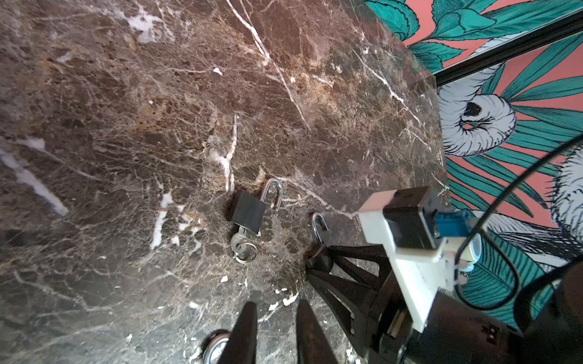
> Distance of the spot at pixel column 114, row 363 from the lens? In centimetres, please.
13.9 cm
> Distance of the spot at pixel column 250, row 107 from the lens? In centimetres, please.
23.6 cm
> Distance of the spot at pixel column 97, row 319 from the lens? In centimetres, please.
13.6 cm
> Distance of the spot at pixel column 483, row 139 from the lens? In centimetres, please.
66.0 cm
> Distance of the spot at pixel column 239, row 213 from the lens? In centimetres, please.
19.8 cm
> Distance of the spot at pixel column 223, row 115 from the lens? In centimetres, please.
21.3 cm
